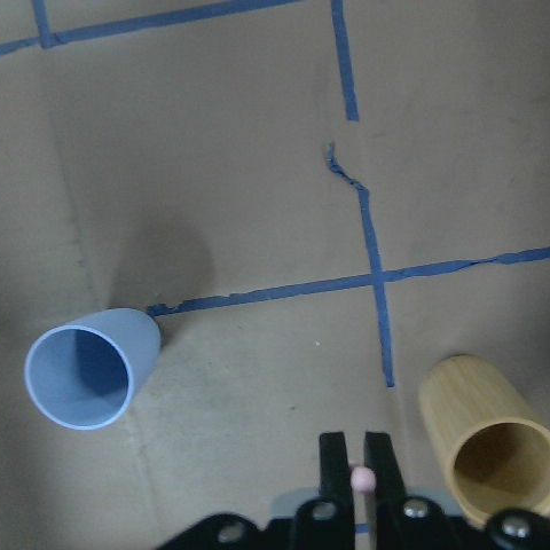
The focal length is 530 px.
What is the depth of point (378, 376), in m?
0.478
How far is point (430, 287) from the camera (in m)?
0.461
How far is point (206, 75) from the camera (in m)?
0.436
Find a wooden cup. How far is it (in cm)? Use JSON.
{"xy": [502, 461], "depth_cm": 42.5}
